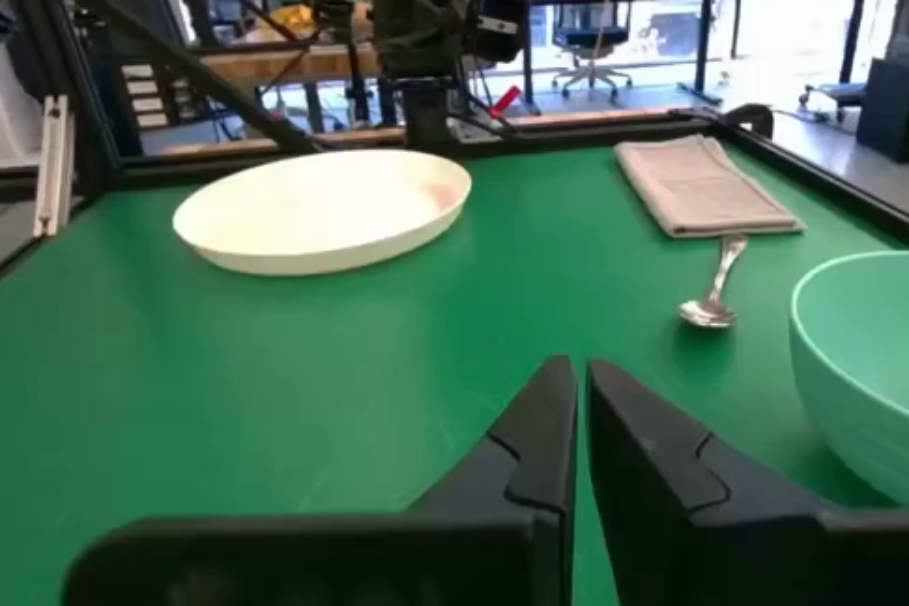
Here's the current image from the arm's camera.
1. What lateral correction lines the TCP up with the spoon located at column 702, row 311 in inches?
Approximately 3.3 inches right.
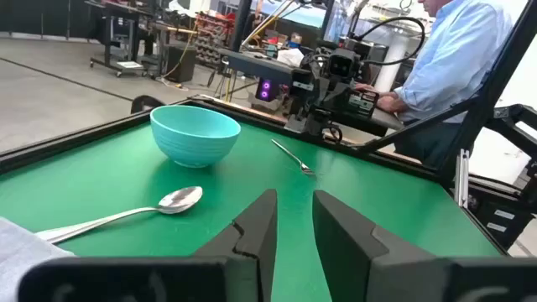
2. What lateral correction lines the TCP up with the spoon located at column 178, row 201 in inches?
Approximately 5.5 inches left.
